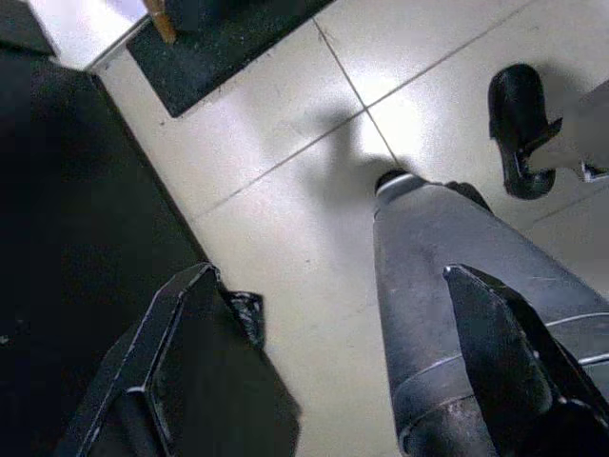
Query: At which pixel can you see a tiled floor, and how far away, in cm?
Result: (284,190), 63 centimetres
Query: In three-dimensional space, how far apart are the surface at (250,229) and the surface at (472,121)? A rough figure will do.
Result: about 38 centimetres
Query: What distance is the surface at (308,120) from the camera at? A rough figure will do.
Result: about 60 centimetres
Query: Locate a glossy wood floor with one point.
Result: not in the image
